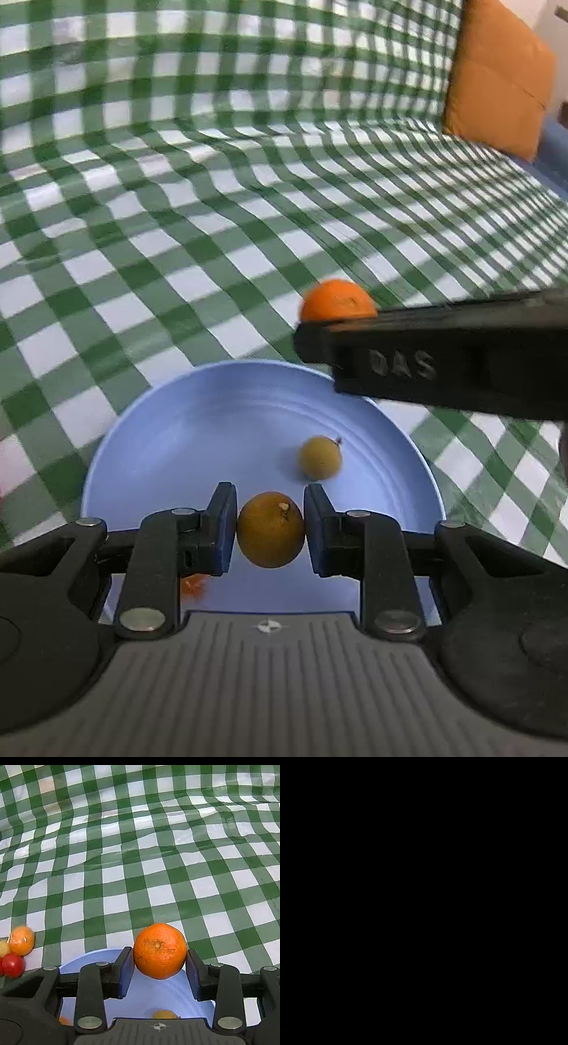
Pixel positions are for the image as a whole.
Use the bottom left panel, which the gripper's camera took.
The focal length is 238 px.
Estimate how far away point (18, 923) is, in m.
0.304
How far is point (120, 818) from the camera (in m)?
0.437
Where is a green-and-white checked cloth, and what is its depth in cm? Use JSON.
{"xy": [194, 827], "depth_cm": 40.3}
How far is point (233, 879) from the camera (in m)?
0.328
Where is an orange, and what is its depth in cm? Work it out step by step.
Pixel: (160, 950)
Edge pixels: (149, 976), (170, 926)
Size in the image = √((170 − 149)² + (976 − 926)²) = 54 px
Actual size ≈ 3.3 cm
Distance from the camera = focal length × actual size ÷ size in the image = 238 × 3.3 ÷ 54 = 14.5 cm
